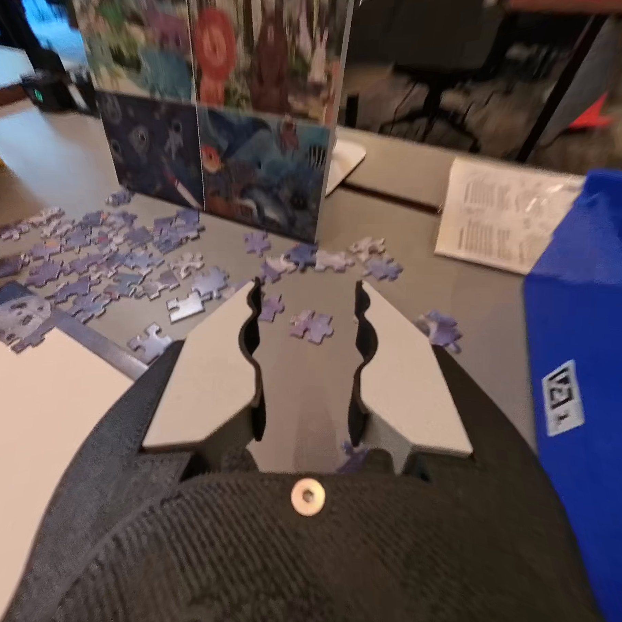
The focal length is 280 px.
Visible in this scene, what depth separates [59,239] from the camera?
31.9 centimetres

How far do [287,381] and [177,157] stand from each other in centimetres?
29.3

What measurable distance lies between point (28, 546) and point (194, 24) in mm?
404

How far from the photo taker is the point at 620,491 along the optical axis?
0.12 m

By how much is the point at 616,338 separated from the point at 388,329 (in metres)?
0.12

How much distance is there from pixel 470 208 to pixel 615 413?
0.28m

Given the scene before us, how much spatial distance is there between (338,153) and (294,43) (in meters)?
0.21

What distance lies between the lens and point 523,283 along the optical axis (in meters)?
0.26

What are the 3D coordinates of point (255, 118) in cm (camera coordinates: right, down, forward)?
(-5.4, -18.5, 26.2)

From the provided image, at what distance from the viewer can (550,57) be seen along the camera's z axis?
9.021 feet

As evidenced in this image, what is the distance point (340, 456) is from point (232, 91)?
1.073 ft

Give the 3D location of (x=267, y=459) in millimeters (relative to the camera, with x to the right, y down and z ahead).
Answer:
(-29, 97, 182)

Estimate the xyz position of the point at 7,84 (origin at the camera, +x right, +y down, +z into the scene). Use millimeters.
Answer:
(-666, -496, 591)

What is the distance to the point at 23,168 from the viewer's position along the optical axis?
422 millimetres

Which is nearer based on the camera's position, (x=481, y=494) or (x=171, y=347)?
(x=481, y=494)

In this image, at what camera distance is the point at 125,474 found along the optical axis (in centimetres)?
5.7

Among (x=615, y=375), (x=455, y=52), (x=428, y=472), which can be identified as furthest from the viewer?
(x=455, y=52)

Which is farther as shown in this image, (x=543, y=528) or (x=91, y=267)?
(x=91, y=267)

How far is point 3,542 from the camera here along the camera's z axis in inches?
6.26

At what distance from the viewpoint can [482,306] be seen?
0.824ft

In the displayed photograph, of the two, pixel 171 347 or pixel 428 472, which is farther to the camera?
pixel 171 347

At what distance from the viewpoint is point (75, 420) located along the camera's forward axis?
0.20m

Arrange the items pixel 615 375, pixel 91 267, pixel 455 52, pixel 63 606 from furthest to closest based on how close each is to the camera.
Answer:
pixel 91 267 > pixel 455 52 > pixel 615 375 > pixel 63 606
